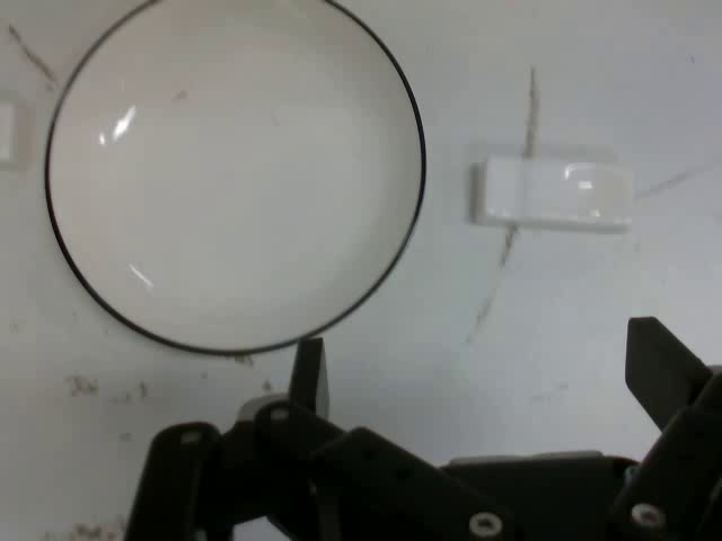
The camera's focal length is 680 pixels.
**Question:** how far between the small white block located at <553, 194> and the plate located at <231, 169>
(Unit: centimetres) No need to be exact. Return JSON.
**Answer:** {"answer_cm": 18}

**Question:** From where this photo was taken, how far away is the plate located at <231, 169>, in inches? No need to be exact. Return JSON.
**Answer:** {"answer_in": 15}

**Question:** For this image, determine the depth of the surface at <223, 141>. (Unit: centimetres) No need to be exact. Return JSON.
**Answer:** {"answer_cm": 39}

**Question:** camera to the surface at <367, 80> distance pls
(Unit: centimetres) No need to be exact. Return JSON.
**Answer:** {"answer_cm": 38}

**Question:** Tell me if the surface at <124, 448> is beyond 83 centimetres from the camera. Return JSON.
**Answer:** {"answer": false}

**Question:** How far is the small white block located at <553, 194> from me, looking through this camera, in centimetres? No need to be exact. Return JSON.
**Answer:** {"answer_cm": 37}

